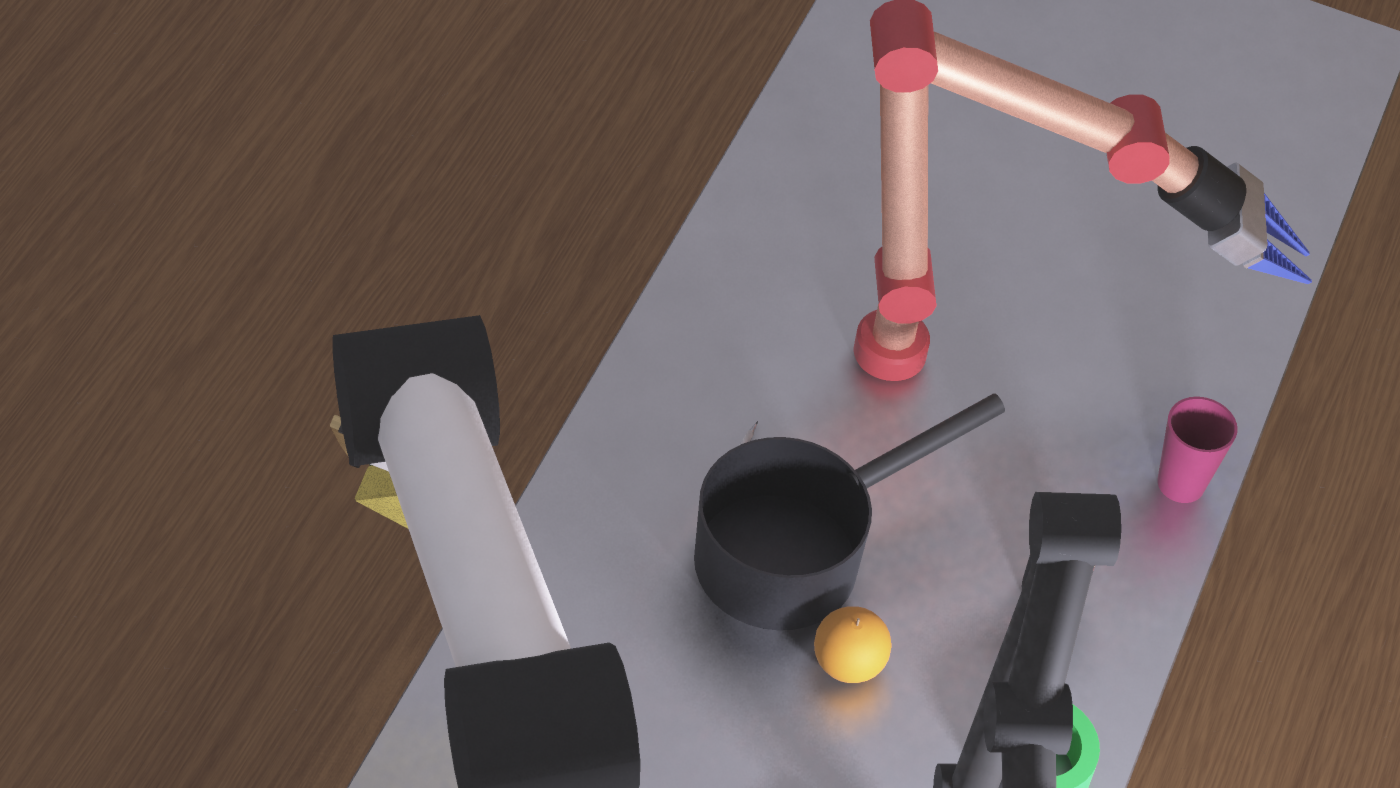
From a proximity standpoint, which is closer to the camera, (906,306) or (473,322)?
(473,322)

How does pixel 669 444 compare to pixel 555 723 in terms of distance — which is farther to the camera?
pixel 669 444

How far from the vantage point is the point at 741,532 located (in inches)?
110.60

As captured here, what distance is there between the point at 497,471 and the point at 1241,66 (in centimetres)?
153.3

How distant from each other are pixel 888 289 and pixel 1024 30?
59.0 cm

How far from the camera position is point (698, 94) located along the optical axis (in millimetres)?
4401

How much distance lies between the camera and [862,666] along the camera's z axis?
2.67 meters

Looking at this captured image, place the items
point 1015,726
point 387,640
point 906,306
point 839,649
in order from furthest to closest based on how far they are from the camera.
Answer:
point 387,640, point 906,306, point 839,649, point 1015,726

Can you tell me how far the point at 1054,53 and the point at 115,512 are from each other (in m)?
1.45

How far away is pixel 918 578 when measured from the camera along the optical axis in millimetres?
2797

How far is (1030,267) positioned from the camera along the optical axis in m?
3.07

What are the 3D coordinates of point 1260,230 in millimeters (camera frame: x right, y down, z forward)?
(563, -164, 2797)

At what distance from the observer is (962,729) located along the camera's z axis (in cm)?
269.1

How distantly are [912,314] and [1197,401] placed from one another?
304 millimetres

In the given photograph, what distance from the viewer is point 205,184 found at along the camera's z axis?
4.20 m

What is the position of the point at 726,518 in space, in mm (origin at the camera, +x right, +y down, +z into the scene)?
(27, 126, 2819)

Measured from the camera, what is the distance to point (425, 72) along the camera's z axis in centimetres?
438.2

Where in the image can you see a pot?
[798,522]
